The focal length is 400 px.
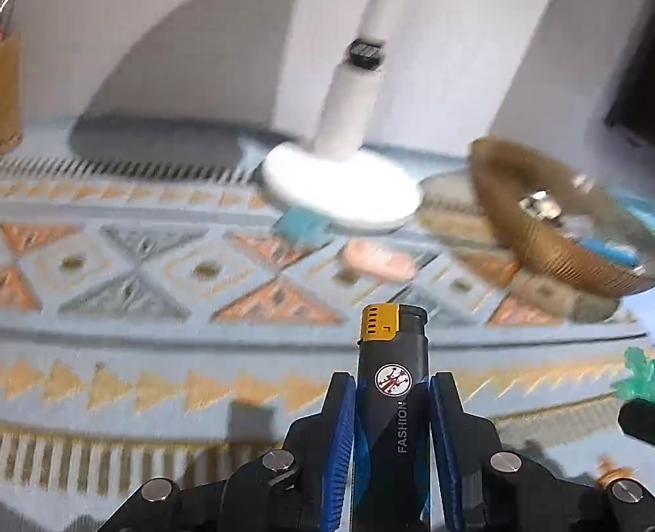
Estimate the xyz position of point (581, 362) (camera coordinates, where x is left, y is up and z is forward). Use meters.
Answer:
(-0.205, -0.079, 0.275)

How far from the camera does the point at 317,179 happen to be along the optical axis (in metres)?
0.37

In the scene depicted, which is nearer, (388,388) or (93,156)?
(388,388)

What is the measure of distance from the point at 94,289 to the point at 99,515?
0.14 metres

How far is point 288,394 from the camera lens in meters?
0.21

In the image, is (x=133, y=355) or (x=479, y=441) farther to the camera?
(x=133, y=355)

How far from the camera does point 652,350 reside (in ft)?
1.01

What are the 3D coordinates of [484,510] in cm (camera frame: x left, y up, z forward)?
(-2.7, -4.5, 6.0)

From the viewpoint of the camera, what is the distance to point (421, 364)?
0.397 ft

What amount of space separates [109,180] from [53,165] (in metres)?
0.08

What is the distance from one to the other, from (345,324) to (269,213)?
5.05 inches

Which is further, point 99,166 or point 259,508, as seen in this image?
point 99,166

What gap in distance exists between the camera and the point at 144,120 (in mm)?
411

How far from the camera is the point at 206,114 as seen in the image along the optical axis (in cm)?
42.4

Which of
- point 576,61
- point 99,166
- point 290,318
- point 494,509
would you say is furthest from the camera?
point 576,61

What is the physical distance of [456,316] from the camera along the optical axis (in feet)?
0.95

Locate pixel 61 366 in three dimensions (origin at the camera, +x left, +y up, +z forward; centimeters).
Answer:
(14.8, -5.2, 18.1)

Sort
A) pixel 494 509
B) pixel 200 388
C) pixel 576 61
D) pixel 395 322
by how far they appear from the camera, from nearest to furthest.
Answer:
pixel 494 509, pixel 395 322, pixel 200 388, pixel 576 61

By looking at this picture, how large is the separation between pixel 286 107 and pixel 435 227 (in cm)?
21.7

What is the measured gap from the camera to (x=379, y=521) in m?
0.09

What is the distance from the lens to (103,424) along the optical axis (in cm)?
16.5

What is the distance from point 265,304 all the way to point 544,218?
34.0 centimetres

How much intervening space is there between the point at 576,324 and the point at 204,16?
1.579 feet
